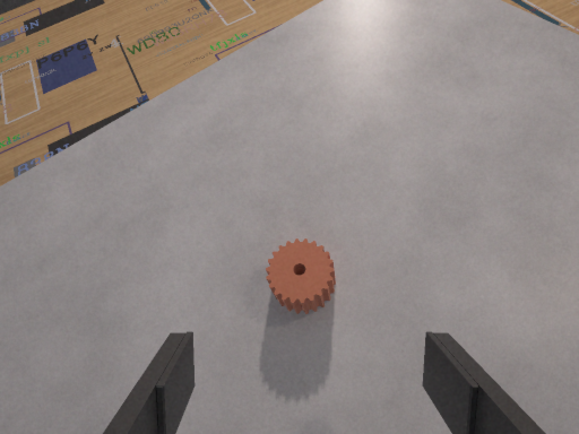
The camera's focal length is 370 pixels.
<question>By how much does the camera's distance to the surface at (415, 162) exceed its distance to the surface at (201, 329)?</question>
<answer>3.7 centimetres</answer>
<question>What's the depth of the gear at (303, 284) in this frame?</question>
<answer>20.0 centimetres</answer>
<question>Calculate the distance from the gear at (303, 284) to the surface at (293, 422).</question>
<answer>6.9 centimetres</answer>
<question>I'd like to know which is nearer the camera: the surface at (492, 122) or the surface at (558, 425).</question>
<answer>The surface at (558, 425)</answer>
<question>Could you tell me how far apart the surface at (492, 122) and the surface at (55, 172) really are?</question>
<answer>33.9 centimetres</answer>
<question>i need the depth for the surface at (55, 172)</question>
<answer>30.2 centimetres</answer>
